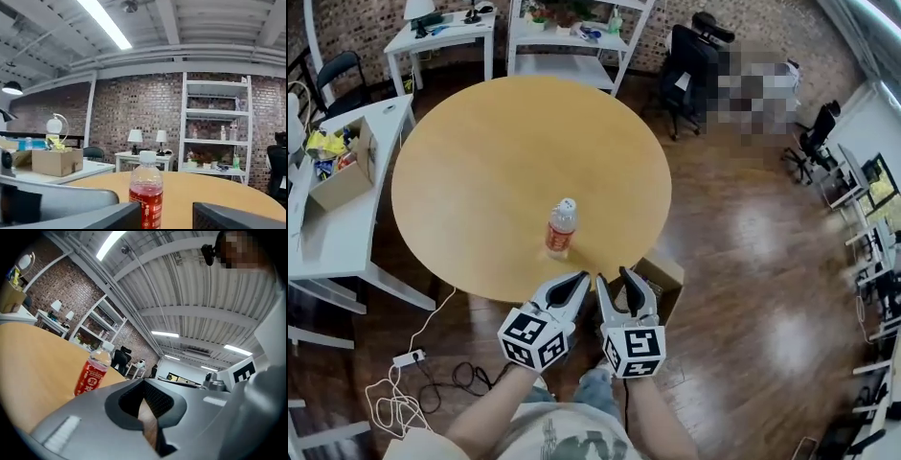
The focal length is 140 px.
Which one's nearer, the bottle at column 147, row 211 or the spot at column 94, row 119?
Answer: the bottle at column 147, row 211
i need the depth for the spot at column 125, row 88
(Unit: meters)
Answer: 3.13 metres
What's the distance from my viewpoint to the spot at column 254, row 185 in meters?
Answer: 1.76 metres
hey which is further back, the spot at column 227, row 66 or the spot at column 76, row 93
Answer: the spot at column 76, row 93
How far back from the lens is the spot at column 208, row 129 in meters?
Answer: 2.29 metres
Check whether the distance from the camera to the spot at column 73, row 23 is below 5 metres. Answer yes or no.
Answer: yes
